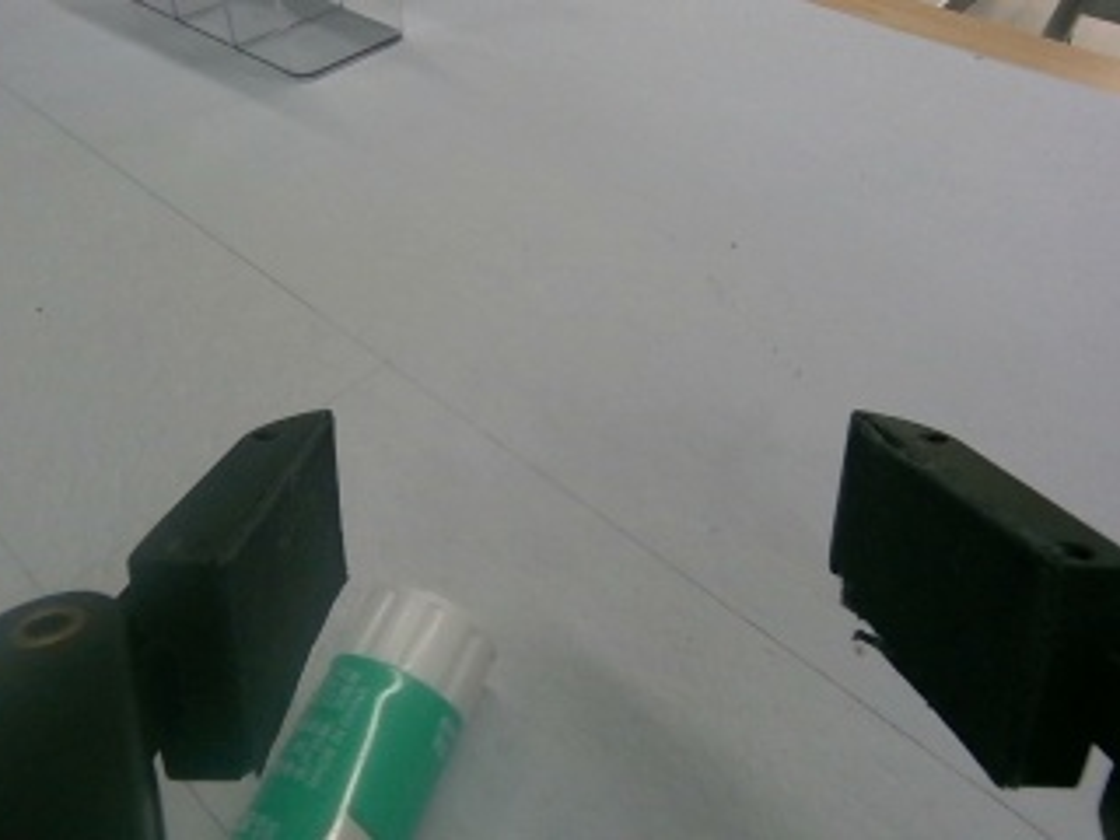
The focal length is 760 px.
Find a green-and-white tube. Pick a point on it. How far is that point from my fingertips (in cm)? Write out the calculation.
Where the fingertips would meet: at (580, 463), depth ≈ 11.2 cm
Green-and-white tube: at (376, 736), depth ≈ 11.8 cm
Forward = object depth - fingertip depth = 11.8 - 11.2 = 0.6 cm
Right of the fingertips ≈ -3.1 cm
Down from the fingertips ≈ 4.3 cm
Straight-line distance = √(forward² + right² + down²) = √(0.6² + (-3.1)² + 4.3²) = 5.3 cm
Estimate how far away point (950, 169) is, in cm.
27.2
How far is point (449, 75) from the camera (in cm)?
30.7
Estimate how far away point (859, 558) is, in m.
0.093
